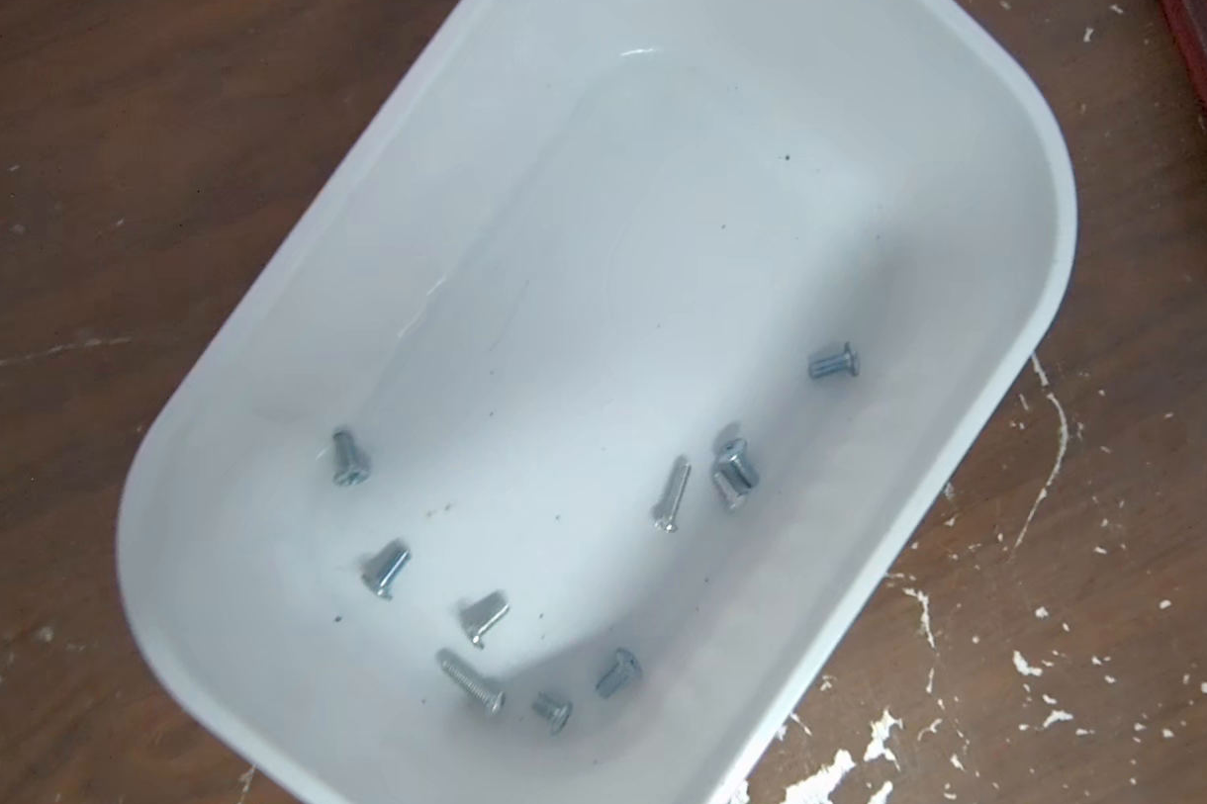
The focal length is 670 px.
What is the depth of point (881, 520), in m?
0.179
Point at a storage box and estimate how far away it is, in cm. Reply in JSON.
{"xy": [1060, 217], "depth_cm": 17.1}
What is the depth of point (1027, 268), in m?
0.179
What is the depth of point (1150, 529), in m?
0.246
